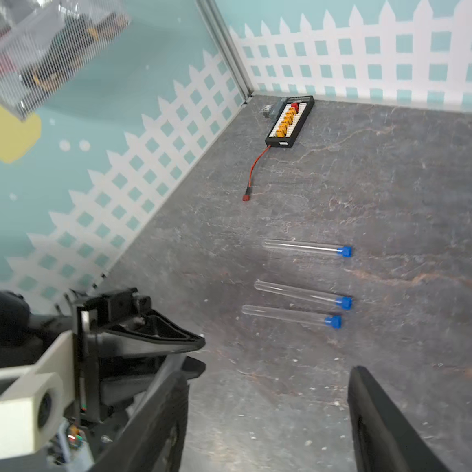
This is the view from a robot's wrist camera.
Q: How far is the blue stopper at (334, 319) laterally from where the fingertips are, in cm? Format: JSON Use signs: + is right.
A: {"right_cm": 9.4}
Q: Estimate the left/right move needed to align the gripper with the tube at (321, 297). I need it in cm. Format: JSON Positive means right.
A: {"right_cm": 8.2}
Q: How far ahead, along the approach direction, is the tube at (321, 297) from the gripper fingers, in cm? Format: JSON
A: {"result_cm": 26.8}
